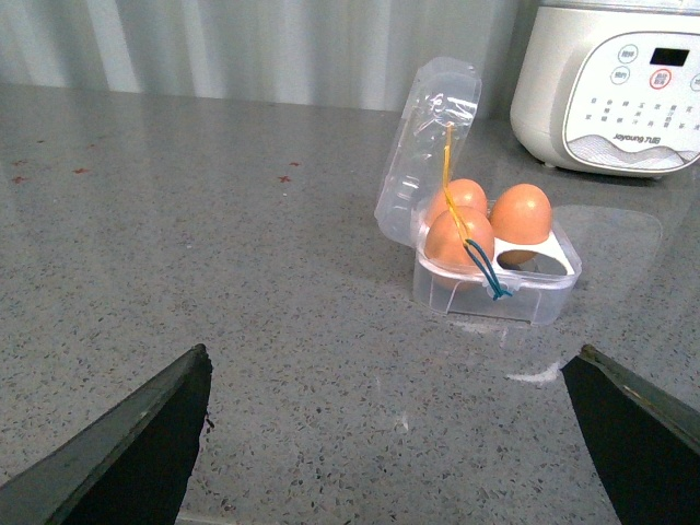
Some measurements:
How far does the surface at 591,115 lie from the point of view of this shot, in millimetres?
About 449 mm.
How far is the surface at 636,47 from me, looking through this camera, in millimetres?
413 mm.
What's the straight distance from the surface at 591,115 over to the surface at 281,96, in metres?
Somewhere around 0.497 m.
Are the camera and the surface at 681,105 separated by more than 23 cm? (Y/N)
Y
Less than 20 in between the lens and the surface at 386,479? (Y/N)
Y
